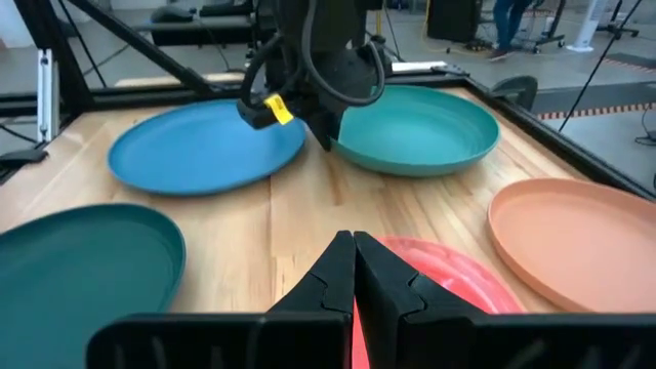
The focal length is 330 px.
Give the depth of the small translucent pink plate near (450, 277) relative to the camera.
A) 0.28 m B) 0.62 m C) 0.91 m D) 0.42 m

A

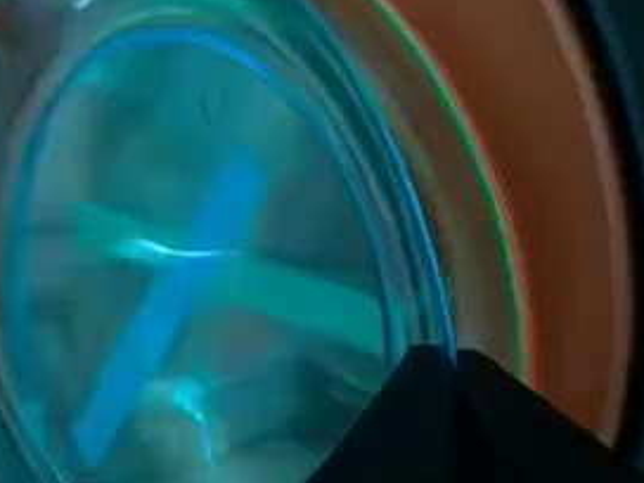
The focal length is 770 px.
Give the depth of the spot at pixel (493, 417) relative to the camera.
A) 0.08 m B) 0.17 m

A

